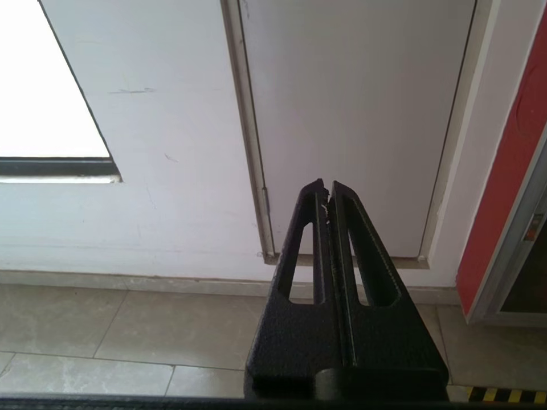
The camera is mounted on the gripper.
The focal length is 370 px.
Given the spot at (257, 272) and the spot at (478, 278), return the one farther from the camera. The spot at (257, 272).
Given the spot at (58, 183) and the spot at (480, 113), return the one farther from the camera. The spot at (58, 183).
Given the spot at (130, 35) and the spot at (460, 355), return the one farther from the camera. The spot at (460, 355).
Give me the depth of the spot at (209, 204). 120.4 cm.
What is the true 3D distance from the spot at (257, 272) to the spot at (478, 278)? 74.2 cm.
